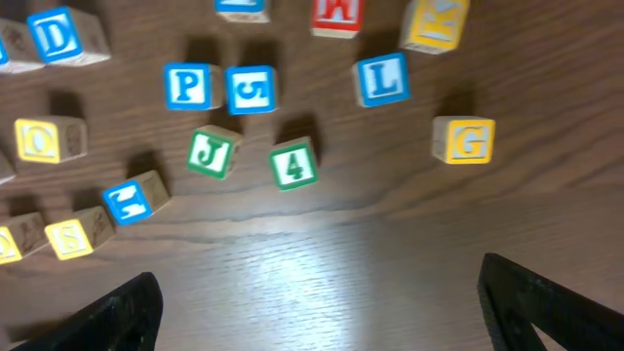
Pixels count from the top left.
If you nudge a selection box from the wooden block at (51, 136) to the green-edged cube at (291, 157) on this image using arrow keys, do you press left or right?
right
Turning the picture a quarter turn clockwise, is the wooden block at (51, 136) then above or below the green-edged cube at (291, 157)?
above
